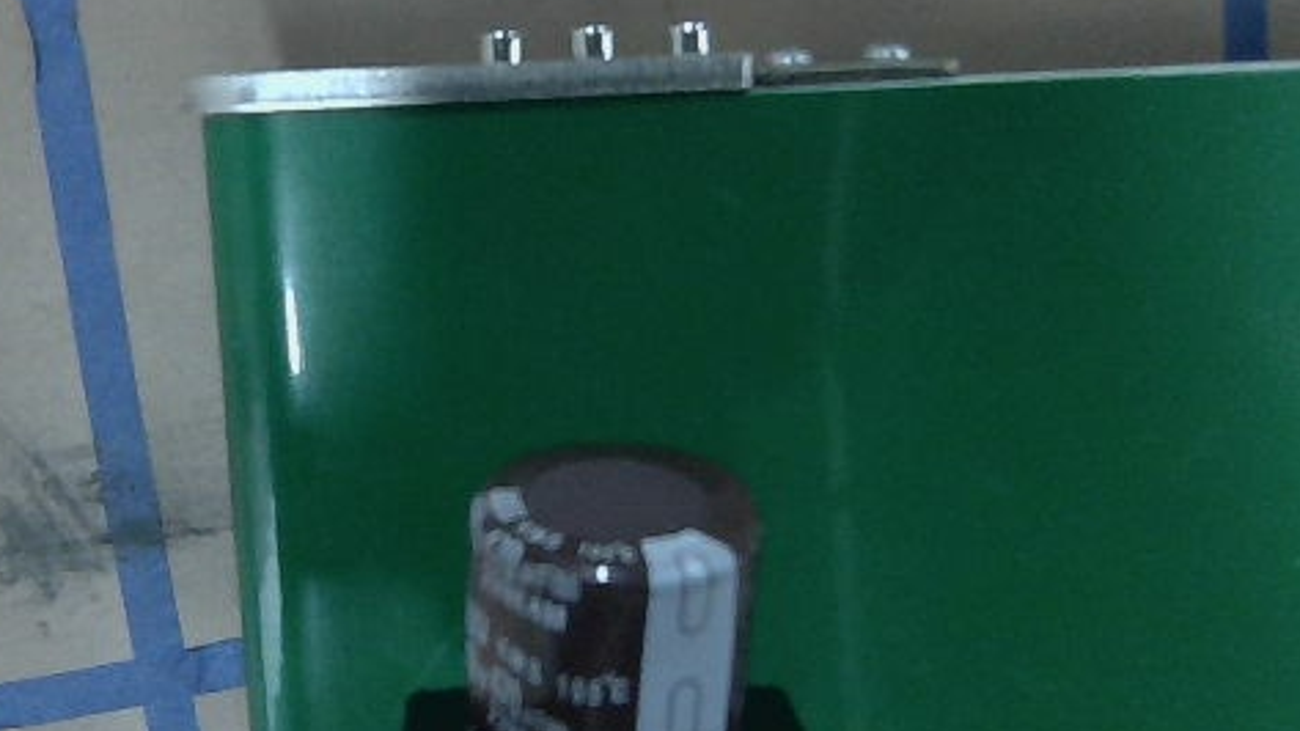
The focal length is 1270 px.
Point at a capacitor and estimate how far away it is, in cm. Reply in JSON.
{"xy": [611, 575], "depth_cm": 12.7}
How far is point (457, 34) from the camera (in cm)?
25.1
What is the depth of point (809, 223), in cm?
19.4
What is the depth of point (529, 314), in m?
0.190
